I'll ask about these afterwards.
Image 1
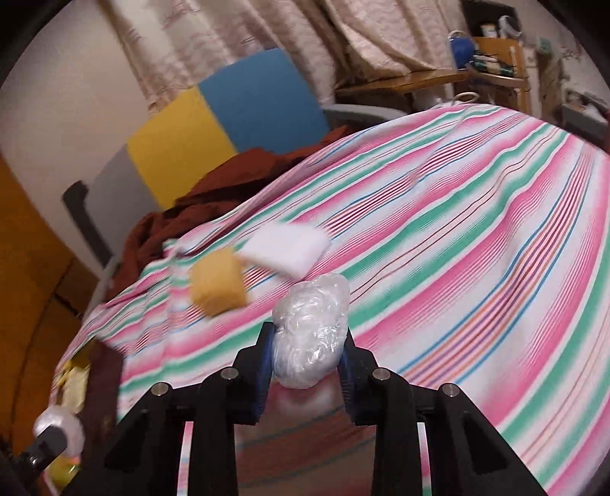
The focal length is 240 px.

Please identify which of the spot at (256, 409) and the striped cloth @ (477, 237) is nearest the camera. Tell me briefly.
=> The spot at (256, 409) is closer to the camera.
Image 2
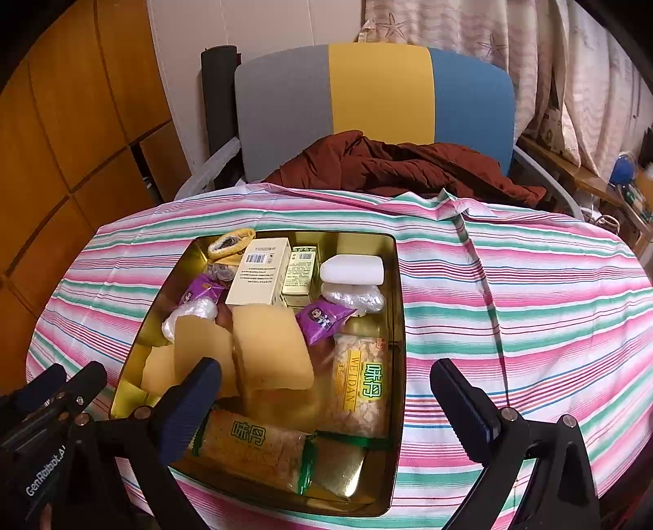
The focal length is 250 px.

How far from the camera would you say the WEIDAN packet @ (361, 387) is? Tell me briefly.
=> It's 20.0 cm away.
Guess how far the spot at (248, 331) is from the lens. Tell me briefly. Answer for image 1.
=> Depth: 20.2 cm.
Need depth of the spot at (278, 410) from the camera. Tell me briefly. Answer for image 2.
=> The spot at (278, 410) sits about 21.0 cm away.
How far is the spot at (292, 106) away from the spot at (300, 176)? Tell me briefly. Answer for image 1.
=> It's about 61.6 cm.
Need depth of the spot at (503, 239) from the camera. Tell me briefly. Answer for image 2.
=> 34.0 cm or so.
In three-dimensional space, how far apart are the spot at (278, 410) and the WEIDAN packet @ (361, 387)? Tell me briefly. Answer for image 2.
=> Straight line: 8.0 cm.
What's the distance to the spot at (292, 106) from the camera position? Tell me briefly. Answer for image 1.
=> It's roughly 73.8 cm from the lens.
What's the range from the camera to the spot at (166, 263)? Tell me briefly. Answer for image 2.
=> 37.6 cm or so.
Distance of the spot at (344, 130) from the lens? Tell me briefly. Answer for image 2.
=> It's 78.8 cm away.
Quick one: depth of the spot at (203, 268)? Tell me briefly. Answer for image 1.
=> Looks like 23.8 cm.
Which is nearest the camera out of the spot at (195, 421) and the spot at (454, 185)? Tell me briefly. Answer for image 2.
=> The spot at (195, 421) is closer to the camera.
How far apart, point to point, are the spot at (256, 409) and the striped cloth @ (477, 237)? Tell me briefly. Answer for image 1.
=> About 20.4 cm.
